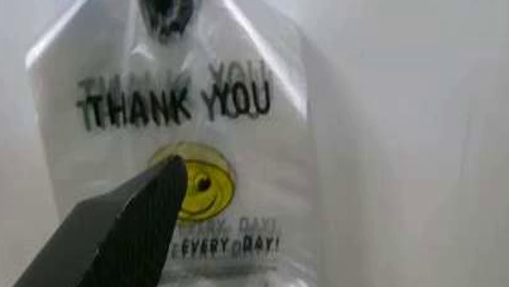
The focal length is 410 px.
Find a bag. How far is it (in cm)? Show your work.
Location: (155, 70)
Opposite edges: (43, 141), (308, 117)
Size in the image = √((308 - 43)² + (141 - 117)²) = 266 px
True size ≈ 32.3 cm
Depth = focal length × true size / size in the image = 410 × 32.3 / 266 = 49.8 cm
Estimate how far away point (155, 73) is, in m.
0.487
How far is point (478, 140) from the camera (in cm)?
56.8
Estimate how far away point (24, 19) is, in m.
0.494
